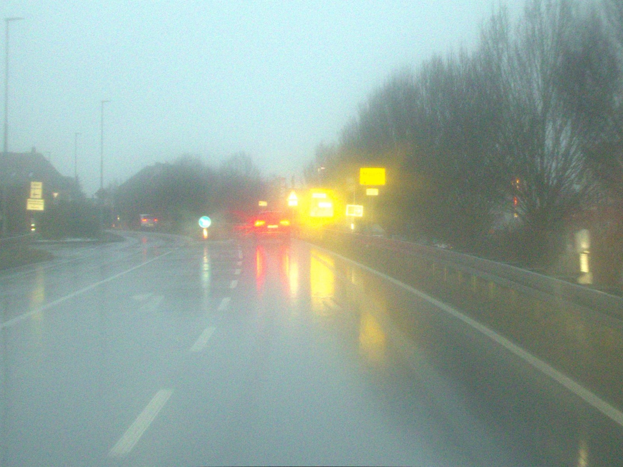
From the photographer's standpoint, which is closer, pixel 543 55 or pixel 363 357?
pixel 543 55

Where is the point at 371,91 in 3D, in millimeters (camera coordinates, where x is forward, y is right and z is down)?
(48233, 2162, -5090)

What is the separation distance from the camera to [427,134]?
48.2m

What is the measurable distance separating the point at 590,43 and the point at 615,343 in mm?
9997

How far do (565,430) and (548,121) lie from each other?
19.7 metres

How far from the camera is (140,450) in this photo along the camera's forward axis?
28.2ft

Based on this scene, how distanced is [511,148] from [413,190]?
1542cm

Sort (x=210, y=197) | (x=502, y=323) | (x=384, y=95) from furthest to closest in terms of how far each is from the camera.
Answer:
(x=210, y=197) → (x=384, y=95) → (x=502, y=323)

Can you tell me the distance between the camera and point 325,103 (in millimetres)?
48487

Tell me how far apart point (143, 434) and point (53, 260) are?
209 ft

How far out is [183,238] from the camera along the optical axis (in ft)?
228

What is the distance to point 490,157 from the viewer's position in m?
32.4

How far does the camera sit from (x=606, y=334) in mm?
15756

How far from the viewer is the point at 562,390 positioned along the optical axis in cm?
1234

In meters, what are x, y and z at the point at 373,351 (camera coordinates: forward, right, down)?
(48.46, 2.27, 4.27)

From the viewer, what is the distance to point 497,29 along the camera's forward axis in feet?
110

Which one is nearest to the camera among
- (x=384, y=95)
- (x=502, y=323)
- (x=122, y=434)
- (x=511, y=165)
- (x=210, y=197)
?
(x=122, y=434)

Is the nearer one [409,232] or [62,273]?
[409,232]

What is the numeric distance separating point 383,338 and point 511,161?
632 inches

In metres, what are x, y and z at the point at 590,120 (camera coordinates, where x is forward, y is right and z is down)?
(22.71, 4.74, -1.91)

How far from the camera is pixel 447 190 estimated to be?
48214 mm

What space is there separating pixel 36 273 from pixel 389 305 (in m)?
28.9

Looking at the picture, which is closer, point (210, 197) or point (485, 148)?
point (485, 148)
